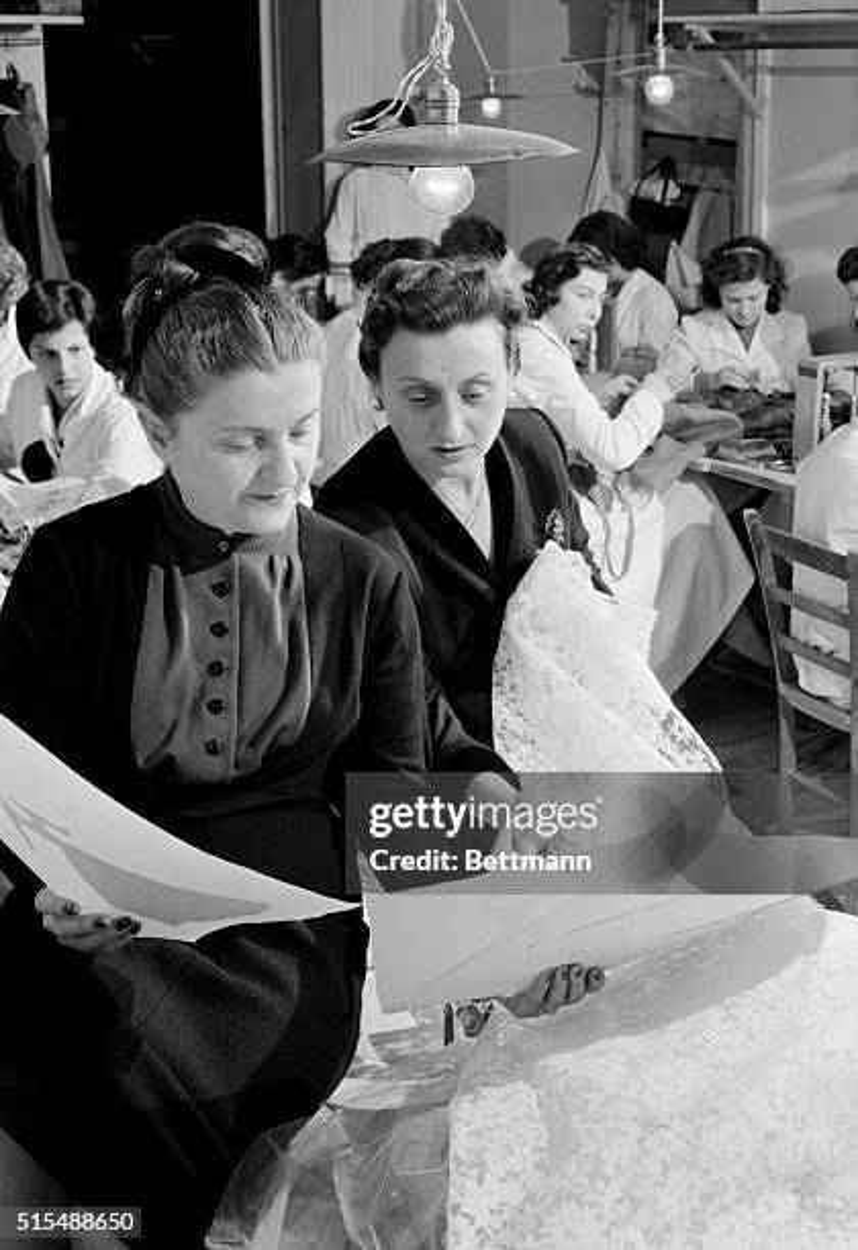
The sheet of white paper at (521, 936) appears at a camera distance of 83 inches.
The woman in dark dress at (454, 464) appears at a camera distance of 108 inches.
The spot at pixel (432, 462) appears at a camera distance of 108 inches.
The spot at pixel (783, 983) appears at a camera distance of 90 inches.
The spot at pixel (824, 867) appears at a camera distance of 85 inches.
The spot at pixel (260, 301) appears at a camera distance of 92 inches.
